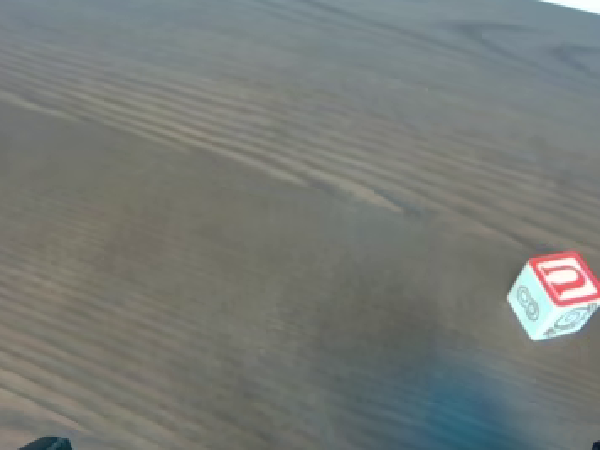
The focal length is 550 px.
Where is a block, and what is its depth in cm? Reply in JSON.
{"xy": [558, 292], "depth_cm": 26.4}
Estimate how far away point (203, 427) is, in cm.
23.4
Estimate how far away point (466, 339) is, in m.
0.28
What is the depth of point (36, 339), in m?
0.25
